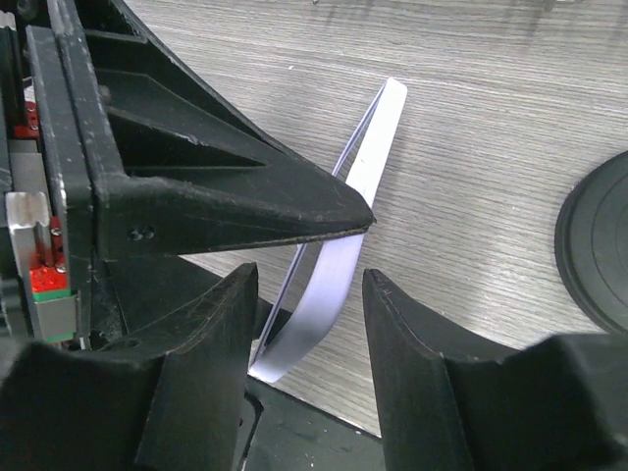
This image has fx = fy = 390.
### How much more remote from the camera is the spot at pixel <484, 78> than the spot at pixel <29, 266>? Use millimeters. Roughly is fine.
162 mm

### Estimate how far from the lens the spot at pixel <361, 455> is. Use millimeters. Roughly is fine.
227 mm

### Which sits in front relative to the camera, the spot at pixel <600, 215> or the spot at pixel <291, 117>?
The spot at pixel <600, 215>

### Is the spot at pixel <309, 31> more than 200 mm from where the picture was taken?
Yes

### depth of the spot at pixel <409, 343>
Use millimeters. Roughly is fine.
80 mm

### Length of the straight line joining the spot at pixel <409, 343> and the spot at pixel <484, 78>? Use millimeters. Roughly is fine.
221 mm

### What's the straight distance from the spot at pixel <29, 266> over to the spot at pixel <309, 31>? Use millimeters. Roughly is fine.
264 mm

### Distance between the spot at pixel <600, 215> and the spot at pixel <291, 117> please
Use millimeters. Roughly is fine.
197 mm

